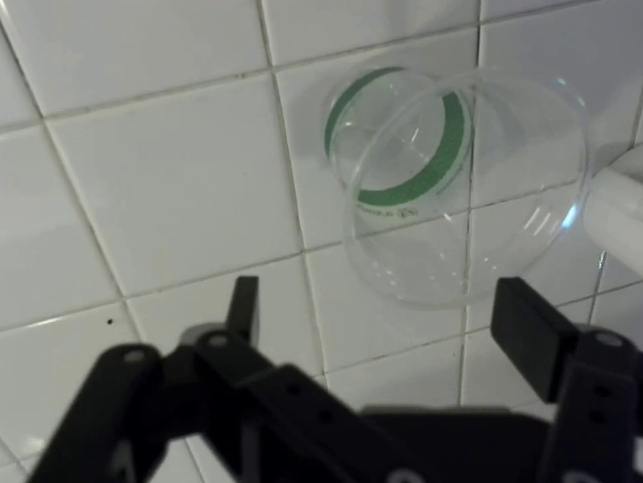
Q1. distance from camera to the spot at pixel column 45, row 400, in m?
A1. It's about 0.309 m away.

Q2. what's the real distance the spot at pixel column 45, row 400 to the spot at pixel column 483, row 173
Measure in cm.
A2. Around 31.6 cm, point to point.

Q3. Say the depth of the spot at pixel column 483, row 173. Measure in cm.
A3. Somewhere near 31.1 cm.

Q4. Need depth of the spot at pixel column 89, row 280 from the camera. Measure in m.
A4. Looks like 0.273 m.

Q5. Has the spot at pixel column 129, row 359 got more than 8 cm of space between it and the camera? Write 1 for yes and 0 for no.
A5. 1

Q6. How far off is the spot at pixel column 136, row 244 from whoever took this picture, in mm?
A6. Depth: 270 mm.

